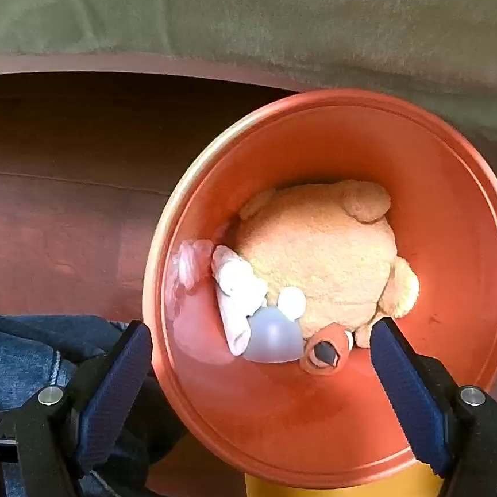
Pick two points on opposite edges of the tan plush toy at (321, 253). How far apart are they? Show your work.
Physical size ≈ 14.5 cm
Edge pixels: (298, 185), (347, 328)
Size in pixels = √((347 - 298)² + (328 - 185)²) = 151 px
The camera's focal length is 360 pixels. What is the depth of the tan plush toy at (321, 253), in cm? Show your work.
Distance = focal length × physical size / size in pixels = 360 × 14.5 / 151 = 34.6 cm
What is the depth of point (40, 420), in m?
0.059
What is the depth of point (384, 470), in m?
0.177
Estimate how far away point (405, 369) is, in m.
0.087
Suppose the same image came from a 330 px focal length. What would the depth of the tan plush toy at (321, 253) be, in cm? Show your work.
Distance = focal length × physical size / size in pixels = 330 × 14.5 / 151 = 31.7 cm
